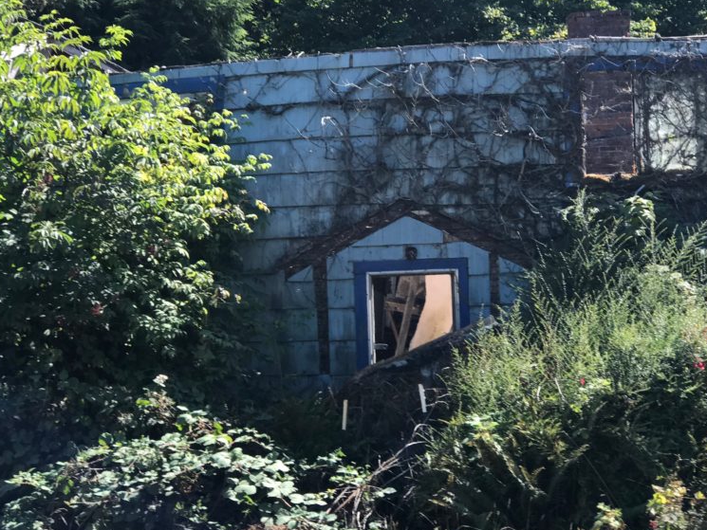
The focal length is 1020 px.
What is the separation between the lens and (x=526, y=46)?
1005 cm

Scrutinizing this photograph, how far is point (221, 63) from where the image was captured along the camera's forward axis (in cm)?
1052

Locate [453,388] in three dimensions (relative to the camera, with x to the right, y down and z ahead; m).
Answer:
(0.77, 0.96, 7.89)

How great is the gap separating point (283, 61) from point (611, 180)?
3516 millimetres

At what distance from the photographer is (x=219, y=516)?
7308mm

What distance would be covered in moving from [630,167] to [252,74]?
395 cm

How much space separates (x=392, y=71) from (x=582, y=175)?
217cm

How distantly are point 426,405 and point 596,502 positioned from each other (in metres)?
1.60

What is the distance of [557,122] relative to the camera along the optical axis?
10.0m

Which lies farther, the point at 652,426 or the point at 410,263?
the point at 410,263

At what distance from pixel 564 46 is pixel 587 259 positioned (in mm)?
2375

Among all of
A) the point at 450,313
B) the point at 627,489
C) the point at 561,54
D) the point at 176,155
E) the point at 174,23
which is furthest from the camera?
the point at 174,23

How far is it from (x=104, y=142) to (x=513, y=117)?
13.7ft

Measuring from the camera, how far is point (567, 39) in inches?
402

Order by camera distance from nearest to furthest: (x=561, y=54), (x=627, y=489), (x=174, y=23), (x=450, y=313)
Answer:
1. (x=627, y=489)
2. (x=561, y=54)
3. (x=450, y=313)
4. (x=174, y=23)

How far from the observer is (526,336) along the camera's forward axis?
8.21 metres

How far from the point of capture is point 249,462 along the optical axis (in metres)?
7.41

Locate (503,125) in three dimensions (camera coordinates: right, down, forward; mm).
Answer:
(1499, -1394, 10091)

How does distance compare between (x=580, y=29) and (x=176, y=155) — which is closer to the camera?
(x=176, y=155)

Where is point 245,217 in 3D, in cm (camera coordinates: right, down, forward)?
(-105, -46, 992)

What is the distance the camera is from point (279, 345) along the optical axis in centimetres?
1015

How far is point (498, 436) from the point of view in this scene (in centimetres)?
715

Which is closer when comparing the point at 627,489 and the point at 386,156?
the point at 627,489
